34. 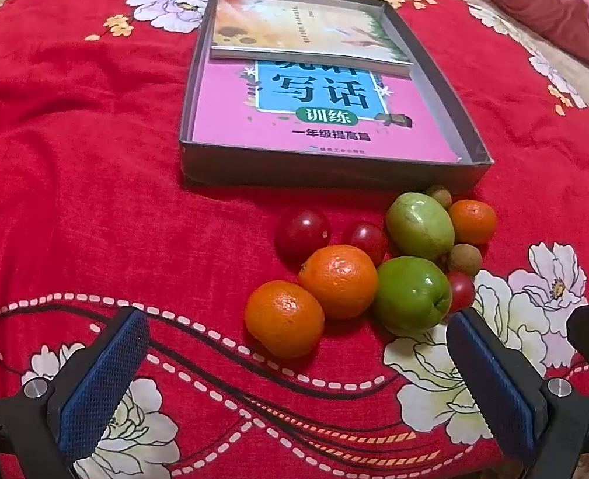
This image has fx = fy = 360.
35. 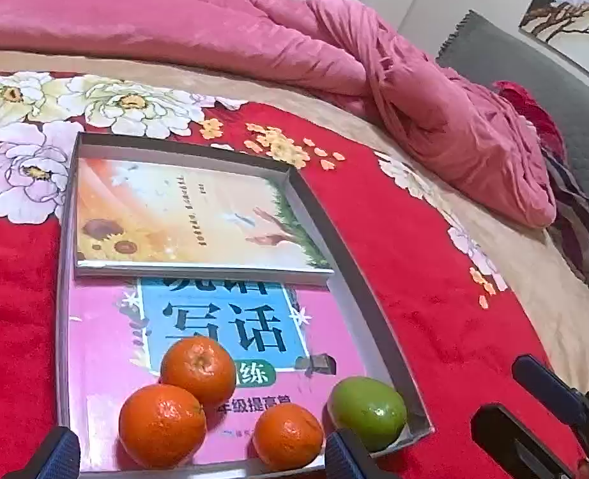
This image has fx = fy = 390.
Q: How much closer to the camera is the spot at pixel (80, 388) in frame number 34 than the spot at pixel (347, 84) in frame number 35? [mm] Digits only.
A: 752
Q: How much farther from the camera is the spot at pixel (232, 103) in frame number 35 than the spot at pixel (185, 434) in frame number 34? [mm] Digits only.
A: 369
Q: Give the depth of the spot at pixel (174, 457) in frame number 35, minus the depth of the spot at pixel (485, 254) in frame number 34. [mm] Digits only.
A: -92
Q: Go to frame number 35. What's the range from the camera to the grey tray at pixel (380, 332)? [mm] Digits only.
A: 294
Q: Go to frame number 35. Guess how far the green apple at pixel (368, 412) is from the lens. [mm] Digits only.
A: 211
